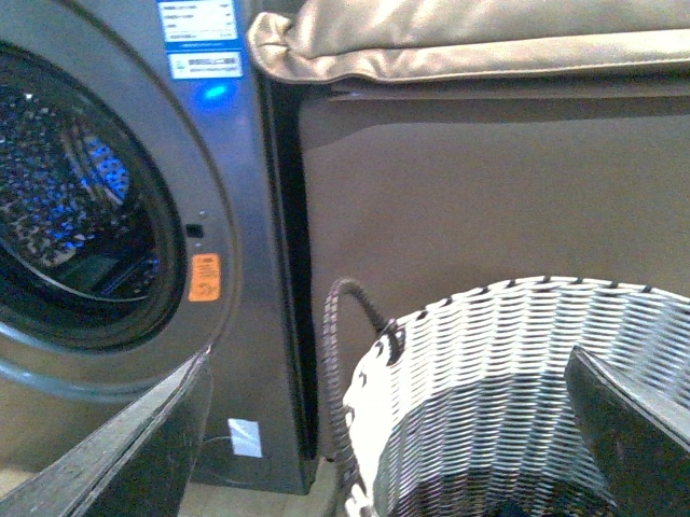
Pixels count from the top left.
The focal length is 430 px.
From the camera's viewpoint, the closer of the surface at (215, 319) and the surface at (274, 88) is the surface at (274, 88).
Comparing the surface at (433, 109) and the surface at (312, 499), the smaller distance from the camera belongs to the surface at (433, 109).
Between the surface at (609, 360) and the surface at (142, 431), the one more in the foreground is the surface at (142, 431).
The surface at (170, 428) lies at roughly 0.08m from the camera.
